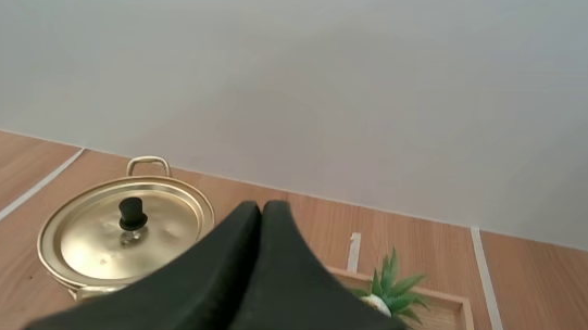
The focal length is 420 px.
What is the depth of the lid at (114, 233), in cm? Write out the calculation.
Physical size ~ 16.4 cm
Edge pixels: (53, 275), (188, 185)
Size in pixels = sqrt((188 - 53)**2 + (275 - 185)**2) = 162 px
Depth = focal length * physical size / size in pixels = 420 * 16.4 / 162 = 42.5 cm
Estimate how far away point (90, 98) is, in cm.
63.5
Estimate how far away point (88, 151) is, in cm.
67.6
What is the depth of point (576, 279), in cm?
52.9
